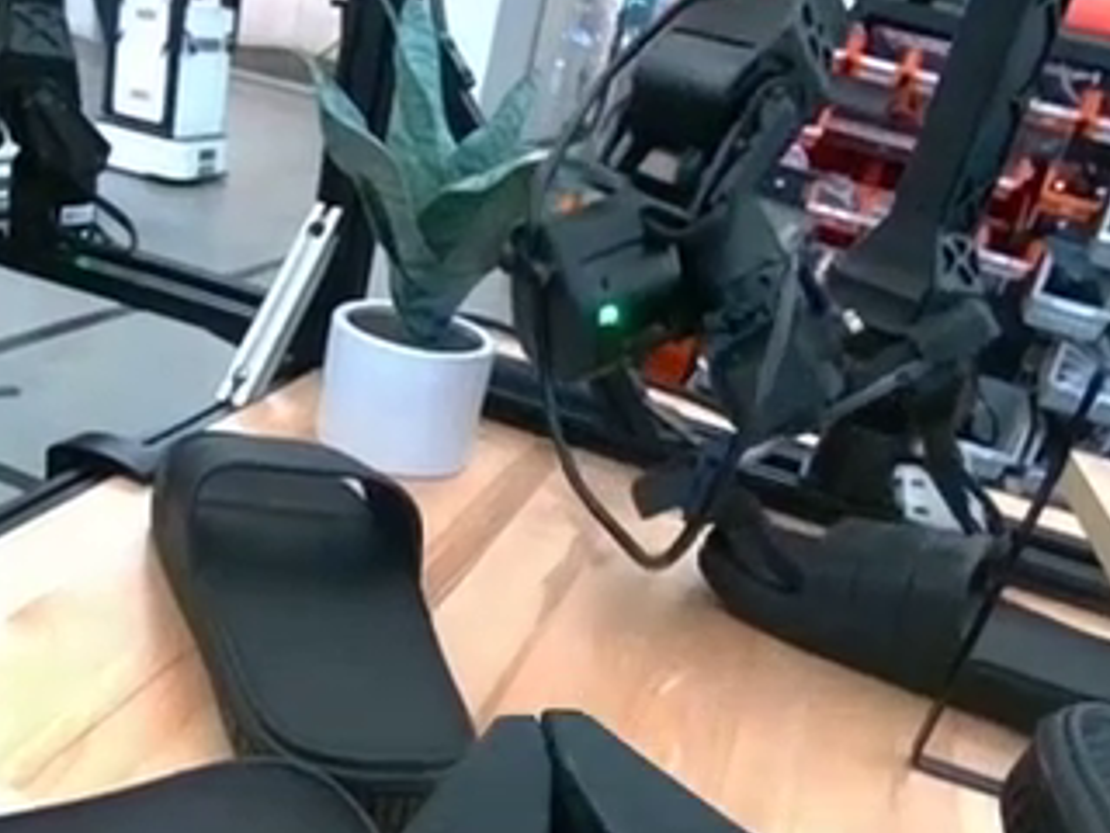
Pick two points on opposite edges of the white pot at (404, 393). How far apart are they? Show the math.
True size ≈ 8.9 cm
Edges: (324, 373), (479, 409)
Size in pixels = sqrt((479 - 324)^2 + (409 - 373)^2) = 159 px
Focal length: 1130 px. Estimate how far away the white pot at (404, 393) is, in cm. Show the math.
Depth = focal length * true size / size in pixels = 1130 * 8.9 / 159 = 63.3 cm
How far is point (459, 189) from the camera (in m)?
0.560
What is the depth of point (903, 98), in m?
1.922
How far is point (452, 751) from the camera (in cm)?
37.4
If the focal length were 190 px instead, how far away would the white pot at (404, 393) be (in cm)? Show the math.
Depth = focal length * true size / size in pixels = 190 * 8.9 / 159 = 10.6 cm
